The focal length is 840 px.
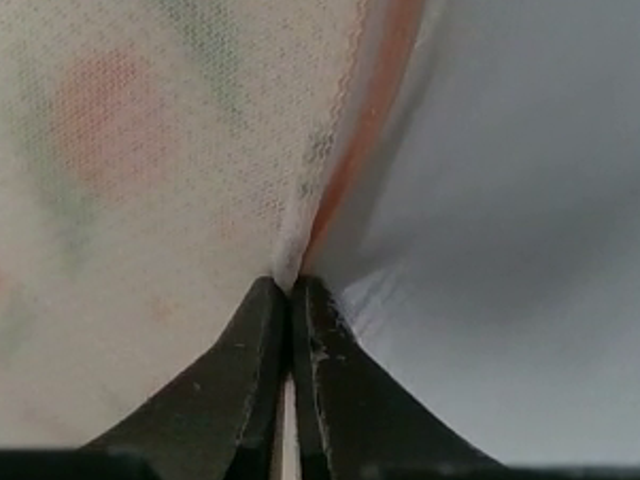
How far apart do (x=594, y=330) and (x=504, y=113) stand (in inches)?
1.72

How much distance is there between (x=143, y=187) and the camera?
0.152 meters

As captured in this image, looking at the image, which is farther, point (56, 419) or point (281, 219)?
point (56, 419)

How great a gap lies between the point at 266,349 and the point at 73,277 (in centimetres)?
7.6

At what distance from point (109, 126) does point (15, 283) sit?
4.9cm

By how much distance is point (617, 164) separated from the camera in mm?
126

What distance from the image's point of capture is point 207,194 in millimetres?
149

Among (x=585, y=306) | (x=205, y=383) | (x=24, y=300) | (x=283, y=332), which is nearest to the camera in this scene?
(x=205, y=383)

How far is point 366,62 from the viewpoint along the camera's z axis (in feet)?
0.405

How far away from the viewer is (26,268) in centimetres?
17.2

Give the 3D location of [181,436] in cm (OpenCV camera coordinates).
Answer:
(-1.3, 1.9, 8.1)

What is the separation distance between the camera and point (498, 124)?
0.127m

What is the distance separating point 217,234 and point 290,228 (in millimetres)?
17

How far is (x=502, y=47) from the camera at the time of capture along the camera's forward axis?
0.120 metres

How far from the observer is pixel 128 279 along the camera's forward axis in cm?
16.6

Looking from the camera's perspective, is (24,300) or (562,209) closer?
(562,209)

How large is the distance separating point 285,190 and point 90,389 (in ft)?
0.252

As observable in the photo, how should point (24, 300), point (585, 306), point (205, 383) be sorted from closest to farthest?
1. point (205, 383)
2. point (585, 306)
3. point (24, 300)

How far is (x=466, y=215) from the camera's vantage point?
5.46 inches

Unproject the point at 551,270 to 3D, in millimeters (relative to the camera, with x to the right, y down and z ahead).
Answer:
(39, 5, 140)

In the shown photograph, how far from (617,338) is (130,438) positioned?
9.5 cm

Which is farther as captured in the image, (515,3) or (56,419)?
(56,419)

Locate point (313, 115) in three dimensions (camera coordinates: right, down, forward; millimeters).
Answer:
(-1, -20, 132)
